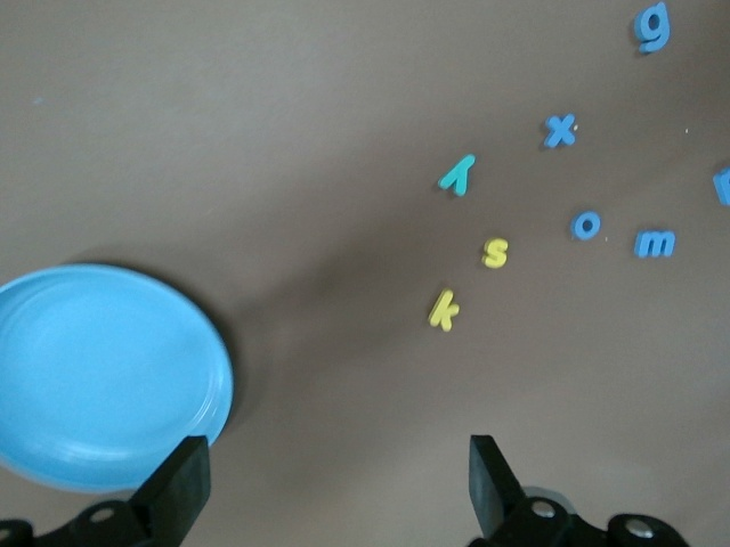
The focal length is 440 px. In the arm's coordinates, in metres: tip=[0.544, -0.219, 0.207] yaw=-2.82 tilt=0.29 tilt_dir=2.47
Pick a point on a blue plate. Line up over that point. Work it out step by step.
Blue plate: at (115, 367)
Spot straight below the gripper: (312, 269)
Error right in the image ~ -0.163 m
Error up in the image ~ -0.067 m
Image right, in the arm's axes = (cos(yaw), sin(yaw)) = (cos(-2.82), sin(-2.82)) = (-0.949, -0.316)
Image up, in the arm's axes = (-sin(yaw), cos(yaw)) = (0.316, -0.949)
Move = error right * image right + error up * image up = -0.163 * (-0.949, -0.316) + (-0.067) * (0.316, -0.949) = (0.134, 0.115) m
Target = tip + move = (0.544, -0.219) + (0.134, 0.115) = (0.678, -0.104) m
Length of the move = sqrt(0.134**2 + 0.115**2) = 0.177 m
Lined up already (within 0.02 m)? 0.177 >= 0.02, so no
